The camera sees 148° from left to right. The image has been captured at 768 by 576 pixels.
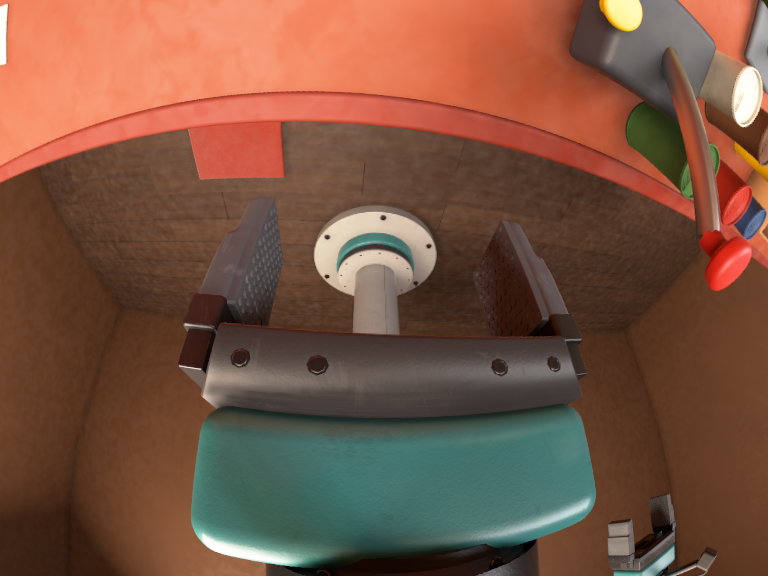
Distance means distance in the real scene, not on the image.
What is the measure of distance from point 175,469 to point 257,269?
1.76m

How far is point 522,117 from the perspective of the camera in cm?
18.8

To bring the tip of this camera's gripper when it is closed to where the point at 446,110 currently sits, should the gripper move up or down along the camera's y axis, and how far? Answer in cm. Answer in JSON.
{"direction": "up", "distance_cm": 10.6}

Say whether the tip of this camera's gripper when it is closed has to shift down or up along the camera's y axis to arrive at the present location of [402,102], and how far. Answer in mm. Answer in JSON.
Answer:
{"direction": "up", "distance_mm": 109}

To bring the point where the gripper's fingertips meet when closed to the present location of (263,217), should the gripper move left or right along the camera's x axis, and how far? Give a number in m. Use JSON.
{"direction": "left", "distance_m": 0.045}

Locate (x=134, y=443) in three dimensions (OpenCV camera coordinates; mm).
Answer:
(-1429, 891, 1111)

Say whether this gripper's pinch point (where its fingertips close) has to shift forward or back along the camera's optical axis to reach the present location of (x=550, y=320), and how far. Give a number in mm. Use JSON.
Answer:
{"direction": "back", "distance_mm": 41}

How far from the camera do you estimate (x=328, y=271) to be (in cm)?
134.8

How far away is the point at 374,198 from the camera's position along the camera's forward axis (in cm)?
110.1

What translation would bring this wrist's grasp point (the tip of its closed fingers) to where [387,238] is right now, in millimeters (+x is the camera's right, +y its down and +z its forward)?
(13, -174, 1036)

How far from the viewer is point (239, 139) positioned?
2.784ft

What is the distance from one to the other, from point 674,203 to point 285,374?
42.9 cm

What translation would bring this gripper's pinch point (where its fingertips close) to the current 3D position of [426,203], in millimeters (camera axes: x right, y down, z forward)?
(165, -309, 994)

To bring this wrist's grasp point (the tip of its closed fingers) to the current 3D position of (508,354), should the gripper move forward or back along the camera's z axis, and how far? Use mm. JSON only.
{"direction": "back", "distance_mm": 59}

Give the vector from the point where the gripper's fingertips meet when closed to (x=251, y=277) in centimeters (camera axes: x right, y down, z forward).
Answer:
(-4.4, 1.8, -3.9)

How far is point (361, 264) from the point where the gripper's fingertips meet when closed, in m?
1.06

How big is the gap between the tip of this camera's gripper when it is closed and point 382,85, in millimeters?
127

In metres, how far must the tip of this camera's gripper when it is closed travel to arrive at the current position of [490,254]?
0.05

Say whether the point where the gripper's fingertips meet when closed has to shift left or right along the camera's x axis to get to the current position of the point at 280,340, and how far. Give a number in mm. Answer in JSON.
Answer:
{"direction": "left", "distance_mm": 25}

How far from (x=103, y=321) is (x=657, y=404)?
13.906ft
